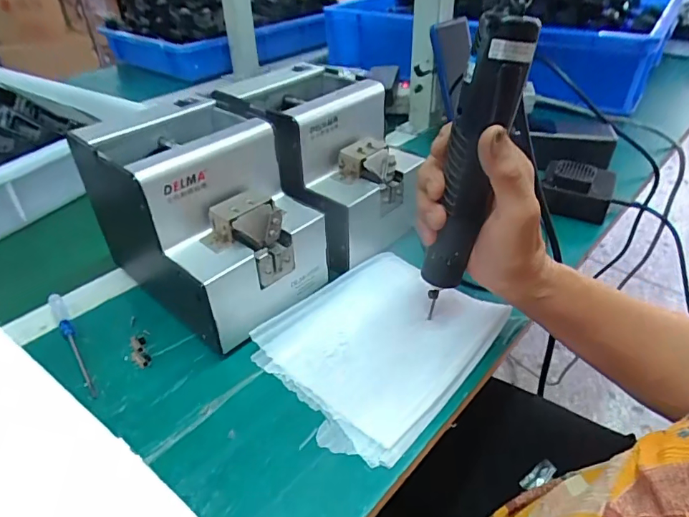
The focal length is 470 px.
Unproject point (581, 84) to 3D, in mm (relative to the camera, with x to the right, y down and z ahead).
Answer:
(383, -282, 769)

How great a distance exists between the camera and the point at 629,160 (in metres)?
0.640

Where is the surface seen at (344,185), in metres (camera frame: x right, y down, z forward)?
(0.000, -0.068, 0.443)

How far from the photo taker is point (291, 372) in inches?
14.48

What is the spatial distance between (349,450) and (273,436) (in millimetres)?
55

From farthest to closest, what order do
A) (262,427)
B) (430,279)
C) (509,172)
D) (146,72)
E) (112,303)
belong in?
(146,72) → (112,303) → (430,279) → (262,427) → (509,172)

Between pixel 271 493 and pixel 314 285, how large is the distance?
0.608ft

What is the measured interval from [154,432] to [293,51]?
1.117 meters

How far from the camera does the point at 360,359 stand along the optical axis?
0.381 metres

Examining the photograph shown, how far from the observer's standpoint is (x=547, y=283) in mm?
349

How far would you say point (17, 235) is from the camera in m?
0.564

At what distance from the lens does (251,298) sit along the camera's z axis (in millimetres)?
379

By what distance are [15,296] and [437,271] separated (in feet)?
1.516

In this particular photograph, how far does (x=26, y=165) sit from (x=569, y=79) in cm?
76.8

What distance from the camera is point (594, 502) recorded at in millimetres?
283

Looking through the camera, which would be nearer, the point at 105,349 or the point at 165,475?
the point at 165,475

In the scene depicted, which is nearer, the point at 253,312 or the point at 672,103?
the point at 253,312

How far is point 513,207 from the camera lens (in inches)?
12.37

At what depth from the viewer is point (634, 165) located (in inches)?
25.45

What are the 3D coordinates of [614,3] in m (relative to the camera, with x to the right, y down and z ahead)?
(0.488, -0.461, 0.860)

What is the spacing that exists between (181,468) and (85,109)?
56.5cm

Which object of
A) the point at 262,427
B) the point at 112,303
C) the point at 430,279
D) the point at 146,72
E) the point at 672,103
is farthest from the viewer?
the point at 672,103

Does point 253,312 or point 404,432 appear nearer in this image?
point 404,432
